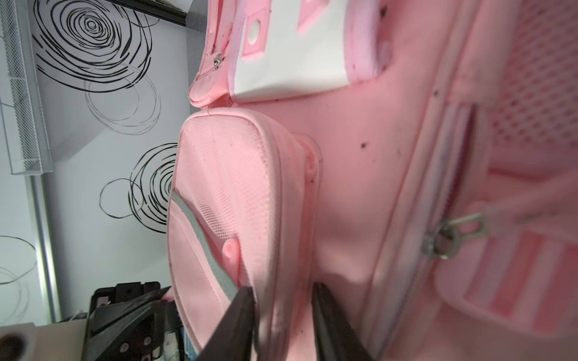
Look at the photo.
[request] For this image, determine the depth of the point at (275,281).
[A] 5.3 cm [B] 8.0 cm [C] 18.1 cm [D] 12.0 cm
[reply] B
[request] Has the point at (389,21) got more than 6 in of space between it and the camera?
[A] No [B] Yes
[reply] A
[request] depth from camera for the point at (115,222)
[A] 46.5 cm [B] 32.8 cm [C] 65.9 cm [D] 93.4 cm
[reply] C
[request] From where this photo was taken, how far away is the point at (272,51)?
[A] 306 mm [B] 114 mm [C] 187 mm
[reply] B
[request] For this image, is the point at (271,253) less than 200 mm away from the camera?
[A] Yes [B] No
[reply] A
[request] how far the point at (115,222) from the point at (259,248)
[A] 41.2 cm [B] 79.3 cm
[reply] B
